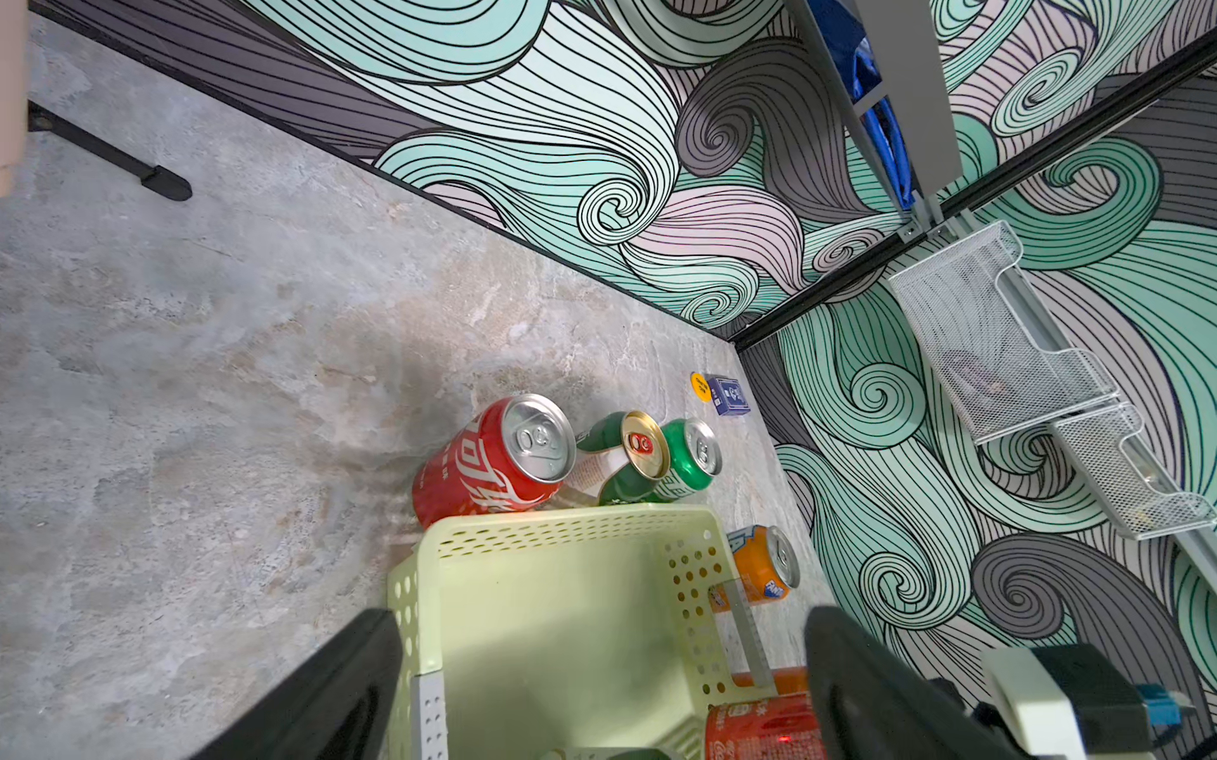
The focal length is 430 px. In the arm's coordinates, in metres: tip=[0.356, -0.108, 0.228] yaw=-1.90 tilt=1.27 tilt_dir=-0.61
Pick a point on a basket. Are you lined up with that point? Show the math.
Basket: at (555, 619)
Where the gripper would land if lowered vertically: (325, 710)
Offset right in the picture ≈ 0.144 m
Offset up in the picture ≈ 0.062 m
Picture right, in the arm's axes = (cos(yaw), sin(yaw)) = (cos(-1.90), sin(-1.90)) = (-0.323, -0.946)
Picture up, in the arm's axes = (-sin(yaw), cos(yaw)) = (0.946, -0.323)
Move = offset right * picture right + offset up * picture up = 0.144 * (-0.323, -0.946) + 0.062 * (0.946, -0.323) = (0.012, -0.156) m
Goal = tip + move = (0.356, -0.108) + (0.012, -0.156) = (0.368, -0.264) m
Distance to move = sqrt(0.012^2 + (-0.156)^2) = 0.156 m
Lined up (within 0.02 m)? 0.156 >= 0.02, so no
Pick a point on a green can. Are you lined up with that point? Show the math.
Green can: at (691, 439)
Where the gripper would land if lowered vertically: (325, 710)
Offset right in the picture ≈ 0.200 m
Offset up in the picture ≈ 0.187 m
Picture right, in the arm's axes = (cos(yaw), sin(yaw)) = (cos(-1.90), sin(-1.90)) = (-0.323, -0.946)
Picture up, in the arm's axes = (-sin(yaw), cos(yaw)) = (0.946, -0.323)
Move = offset right * picture right + offset up * picture up = 0.200 * (-0.323, -0.946) + 0.187 * (0.946, -0.323) = (0.112, -0.250) m
Goal = tip + move = (0.356, -0.108) + (0.112, -0.250) = (0.468, -0.358) m
Distance to move = sqrt(0.112^2 + (-0.250)^2) = 0.274 m
Lined up (within 0.02 m)? 0.274 >= 0.02, so no
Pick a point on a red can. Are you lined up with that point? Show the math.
Red can: at (504, 463)
Where the gripper would land if lowered vertically: (325, 710)
Offset right in the picture ≈ 0.026 m
Offset up in the picture ≈ 0.100 m
Picture right, in the arm's axes = (cos(yaw), sin(yaw)) = (cos(-1.90), sin(-1.90)) = (-0.323, -0.946)
Picture up, in the arm's axes = (-sin(yaw), cos(yaw)) = (0.946, -0.323)
Move = offset right * picture right + offset up * picture up = 0.026 * (-0.323, -0.946) + 0.100 * (0.946, -0.323) = (0.086, -0.057) m
Goal = tip + move = (0.356, -0.108) + (0.086, -0.057) = (0.442, -0.165) m
Distance to move = sqrt(0.086^2 + (-0.057)^2) = 0.103 m
Lined up (within 0.02 m)? 0.103 >= 0.02, so no
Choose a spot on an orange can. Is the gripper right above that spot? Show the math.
Orange can: at (762, 550)
Where the gripper would land if lowered vertically: (325, 710)
Offset right in the picture ≈ 0.296 m
Offset up in the picture ≈ 0.119 m
Picture right, in the arm's axes = (cos(yaw), sin(yaw)) = (cos(-1.90), sin(-1.90)) = (-0.323, -0.946)
Picture up, in the arm's axes = (-sin(yaw), cos(yaw)) = (0.946, -0.323)
Move = offset right * picture right + offset up * picture up = 0.296 * (-0.323, -0.946) + 0.119 * (0.946, -0.323) = (0.017, -0.318) m
Goal = tip + move = (0.356, -0.108) + (0.017, -0.318) = (0.373, -0.426) m
Distance to move = sqrt(0.017^2 + (-0.318)^2) = 0.318 m
Lined up (within 0.02 m)? 0.318 >= 0.02, so no
